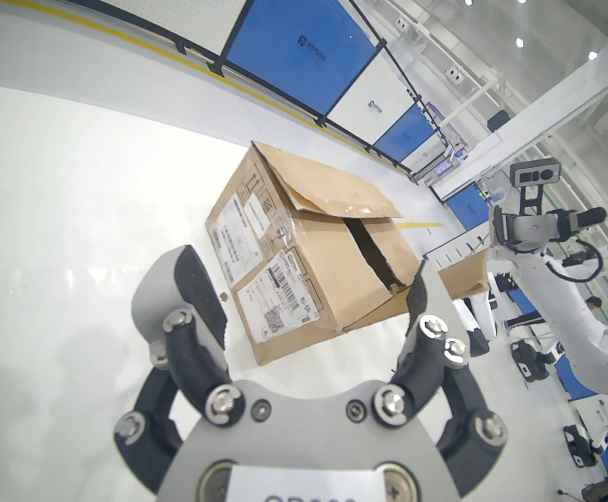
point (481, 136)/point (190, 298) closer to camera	point (190, 298)
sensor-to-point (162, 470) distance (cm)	5.7
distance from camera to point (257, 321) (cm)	28.9
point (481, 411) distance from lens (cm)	6.6
